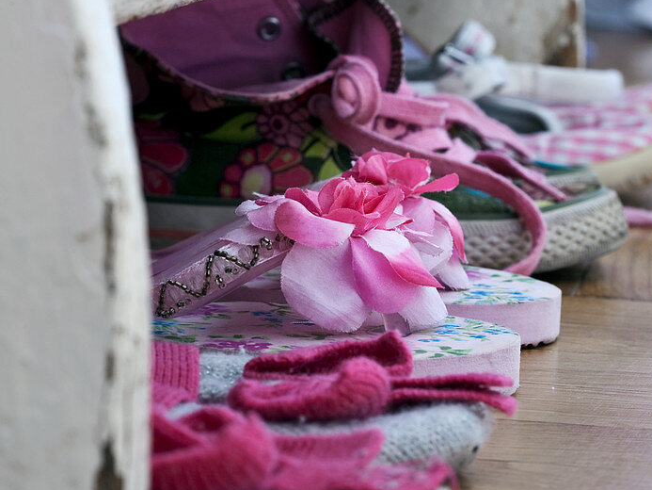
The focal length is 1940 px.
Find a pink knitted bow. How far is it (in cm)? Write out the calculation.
Position in the image: (277, 463)
Edges: (152, 452), (454, 481)
Apparent size = sqrt((454 - 152)^2 + (481 - 452)^2) = 303 px
True size: about 8.5 cm
Depth = focal length * true size / apparent size = 1940 * 8.5 / 303 = 54.4 cm
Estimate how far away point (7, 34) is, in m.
0.510
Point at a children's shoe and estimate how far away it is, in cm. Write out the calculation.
Position in the image: (300, 106)
Edges: (126, 60), (623, 226)
Apparent size = sqrt((623 - 126)^2 + (226 - 60)^2) = 524 px
True size: about 21.1 cm
Depth = focal length * true size / apparent size = 1940 * 21.1 / 524 = 78.1 cm
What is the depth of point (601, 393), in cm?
66.1
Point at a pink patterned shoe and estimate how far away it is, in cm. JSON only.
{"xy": [565, 110], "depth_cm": 98.1}
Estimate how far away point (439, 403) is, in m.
0.593
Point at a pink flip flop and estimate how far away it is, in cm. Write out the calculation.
Position in the image: (352, 277)
Edges: (153, 261), (560, 295)
Apparent size = sqrt((560 - 153)^2 + (295 - 261)^2) = 408 px
True size: about 13.9 cm
Depth = focal length * true size / apparent size = 1940 * 13.9 / 408 = 66.1 cm
